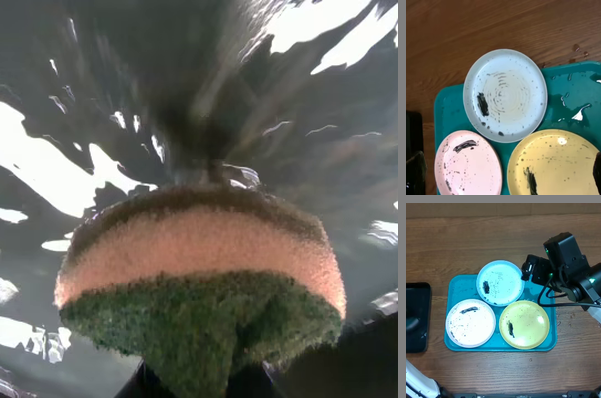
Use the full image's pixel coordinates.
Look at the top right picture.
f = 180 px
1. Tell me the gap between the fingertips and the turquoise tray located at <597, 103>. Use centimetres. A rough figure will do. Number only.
26
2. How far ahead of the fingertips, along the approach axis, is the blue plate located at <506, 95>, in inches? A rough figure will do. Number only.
10
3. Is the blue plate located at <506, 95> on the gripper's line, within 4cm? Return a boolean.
false
